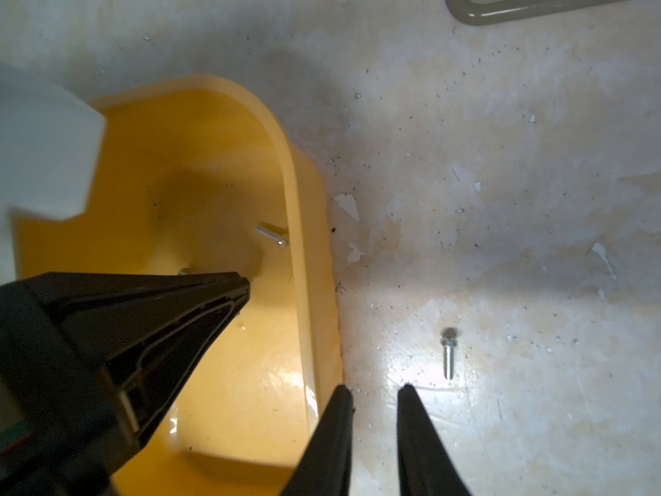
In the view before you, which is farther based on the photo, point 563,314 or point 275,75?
point 275,75

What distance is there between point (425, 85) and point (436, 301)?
0.118 metres

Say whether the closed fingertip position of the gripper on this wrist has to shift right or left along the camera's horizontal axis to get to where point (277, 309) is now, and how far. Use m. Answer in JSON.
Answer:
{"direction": "left", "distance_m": 0.044}

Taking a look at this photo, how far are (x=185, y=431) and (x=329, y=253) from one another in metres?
0.169

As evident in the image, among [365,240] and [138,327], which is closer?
[138,327]

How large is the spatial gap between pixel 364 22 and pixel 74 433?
0.697ft

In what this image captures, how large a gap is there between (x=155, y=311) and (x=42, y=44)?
26.8 cm

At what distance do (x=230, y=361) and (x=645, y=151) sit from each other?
0.269 m

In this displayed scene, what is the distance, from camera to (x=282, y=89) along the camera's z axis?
0.183m

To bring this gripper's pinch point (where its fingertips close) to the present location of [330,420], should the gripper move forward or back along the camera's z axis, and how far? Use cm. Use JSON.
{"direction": "back", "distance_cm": 2.1}

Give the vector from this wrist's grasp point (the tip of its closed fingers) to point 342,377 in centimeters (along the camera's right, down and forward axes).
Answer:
(-0.2, 2.8, 8.5)

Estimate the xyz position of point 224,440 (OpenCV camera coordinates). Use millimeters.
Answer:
(-74, 128, 208)

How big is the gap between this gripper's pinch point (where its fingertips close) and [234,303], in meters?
0.091

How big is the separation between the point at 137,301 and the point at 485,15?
0.703 feet

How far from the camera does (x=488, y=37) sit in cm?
14.3

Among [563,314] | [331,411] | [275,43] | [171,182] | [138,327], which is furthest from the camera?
[171,182]

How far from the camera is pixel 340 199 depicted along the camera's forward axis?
17.4 cm

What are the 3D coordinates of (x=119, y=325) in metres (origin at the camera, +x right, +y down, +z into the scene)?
(-0.076, 0.026, 0.110)

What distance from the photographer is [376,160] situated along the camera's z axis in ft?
0.546

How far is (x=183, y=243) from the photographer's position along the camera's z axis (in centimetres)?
20.8

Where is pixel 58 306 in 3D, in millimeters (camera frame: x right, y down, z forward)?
(-92, 18, 105)

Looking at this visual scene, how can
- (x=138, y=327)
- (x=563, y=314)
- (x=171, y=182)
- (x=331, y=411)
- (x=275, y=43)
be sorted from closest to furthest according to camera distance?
(x=331, y=411)
(x=138, y=327)
(x=563, y=314)
(x=275, y=43)
(x=171, y=182)

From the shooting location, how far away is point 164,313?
12.3 centimetres

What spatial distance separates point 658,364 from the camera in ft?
0.417

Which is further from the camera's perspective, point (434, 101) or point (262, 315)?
point (262, 315)

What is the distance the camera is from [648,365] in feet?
0.422

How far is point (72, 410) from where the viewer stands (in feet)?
0.287
